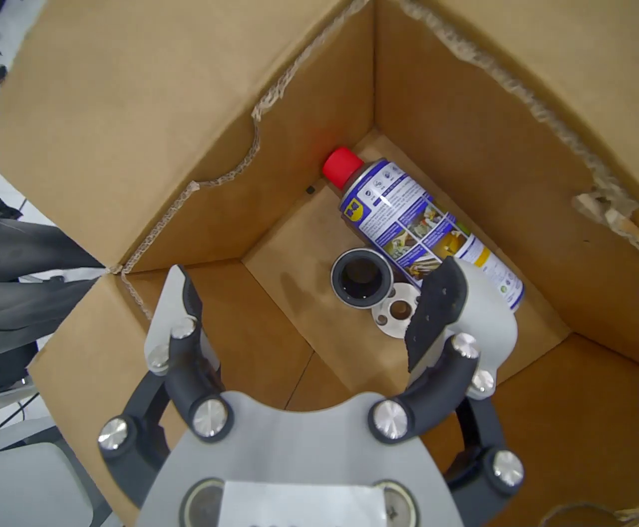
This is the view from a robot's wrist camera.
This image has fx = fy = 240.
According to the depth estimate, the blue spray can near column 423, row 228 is 19 centimetres from the camera.
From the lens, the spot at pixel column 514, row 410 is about 20 centimetres away.
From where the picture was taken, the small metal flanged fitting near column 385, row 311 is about 24 centimetres away.
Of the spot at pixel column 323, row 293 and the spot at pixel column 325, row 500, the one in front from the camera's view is the spot at pixel column 325, row 500.
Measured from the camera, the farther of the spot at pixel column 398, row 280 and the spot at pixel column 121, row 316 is the spot at pixel column 398, row 280.
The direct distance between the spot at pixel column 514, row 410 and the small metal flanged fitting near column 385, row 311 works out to 15 centimetres.
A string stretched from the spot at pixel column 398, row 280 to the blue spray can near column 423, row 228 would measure 7 centimetres.
